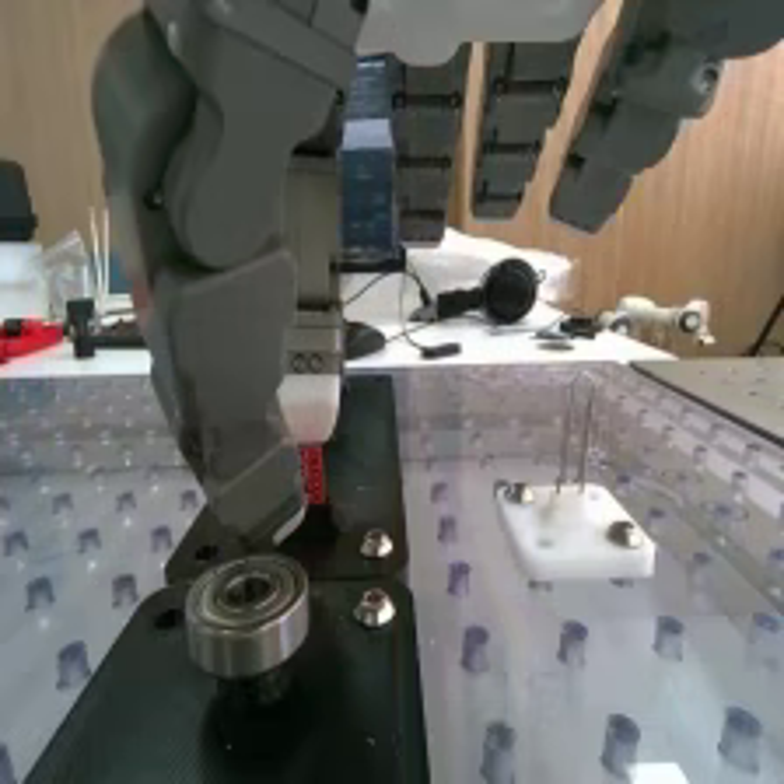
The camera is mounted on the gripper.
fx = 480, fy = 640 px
**If the camera rolled a full turn around its lens axis, which side of the image would the round silver metal bearing be on, right or left?**
Left

**In normalised coordinates running from -1 at the right edge to +1 at the left edge, is the round silver metal bearing's horizontal coordinate positive or negative?**
Positive

